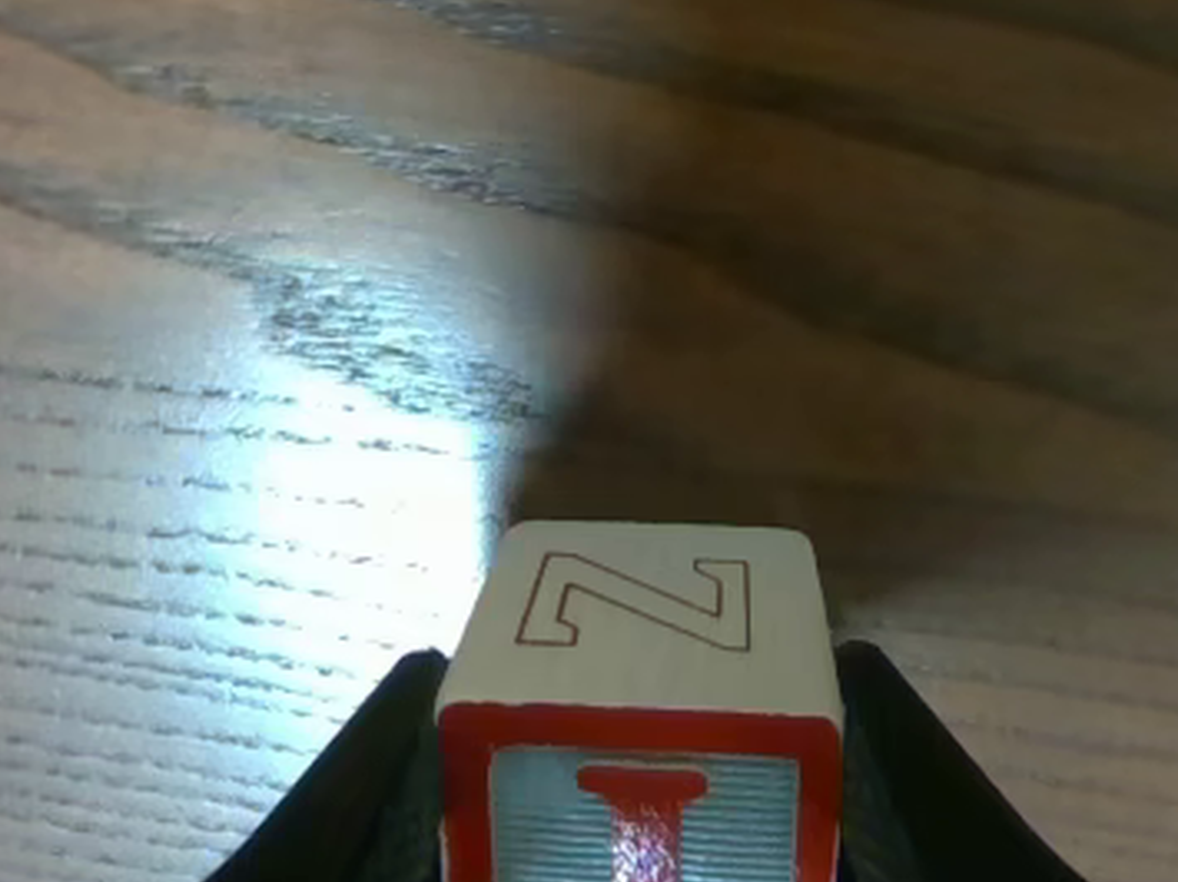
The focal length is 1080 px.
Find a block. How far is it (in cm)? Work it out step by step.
Location: (642, 707)
Edge pixels: (439, 731), (841, 731)
Apparent size = 841 − 439 = 402 px
Real size ≈ 2.8 cm
Depth = focal length × real size / apparent size = 1080 × 2.8 / 402 = 7.5 cm
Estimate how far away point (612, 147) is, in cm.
9.4
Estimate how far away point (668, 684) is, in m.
0.077
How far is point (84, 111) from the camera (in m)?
0.097
